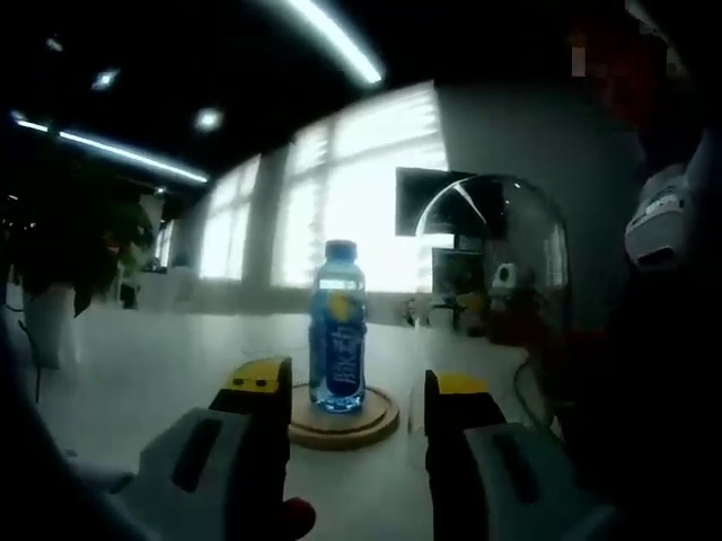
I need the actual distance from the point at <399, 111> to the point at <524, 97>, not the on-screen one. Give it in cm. Roughly 114.2 cm
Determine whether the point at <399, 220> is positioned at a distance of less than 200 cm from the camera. Yes
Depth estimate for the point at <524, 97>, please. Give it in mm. Roughly 1210 mm
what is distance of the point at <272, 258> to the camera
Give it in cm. Roughly 250.1 cm
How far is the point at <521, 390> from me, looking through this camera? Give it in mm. Roughly 300 mm
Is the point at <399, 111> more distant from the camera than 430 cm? No
